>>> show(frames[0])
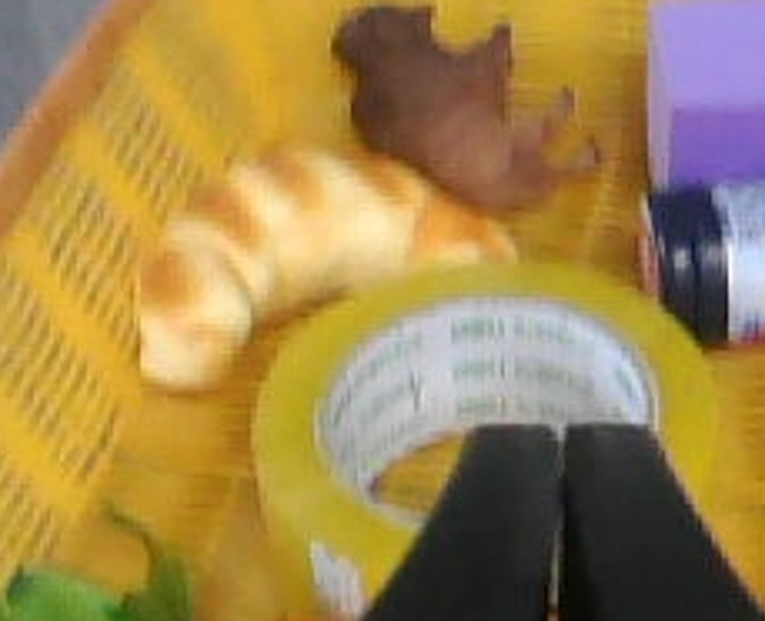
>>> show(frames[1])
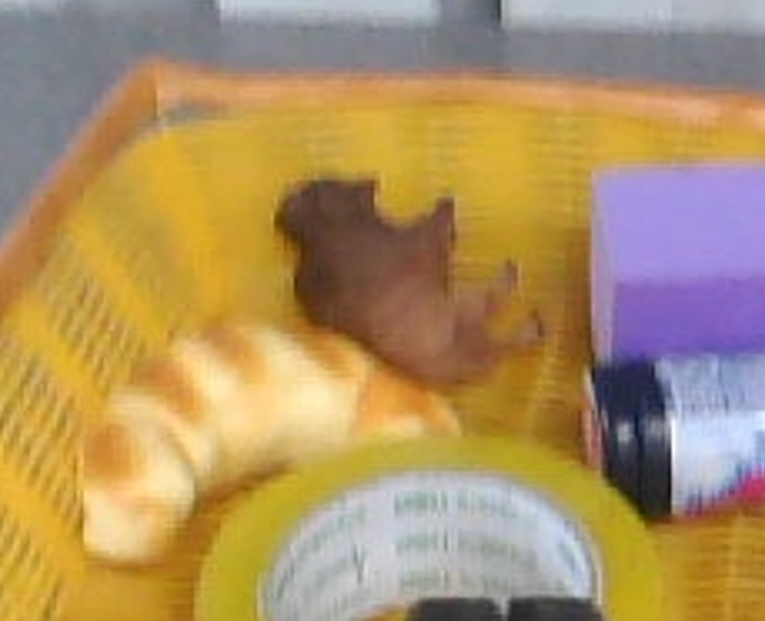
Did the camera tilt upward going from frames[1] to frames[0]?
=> no
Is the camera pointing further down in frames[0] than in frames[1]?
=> yes
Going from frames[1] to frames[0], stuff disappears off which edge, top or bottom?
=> top
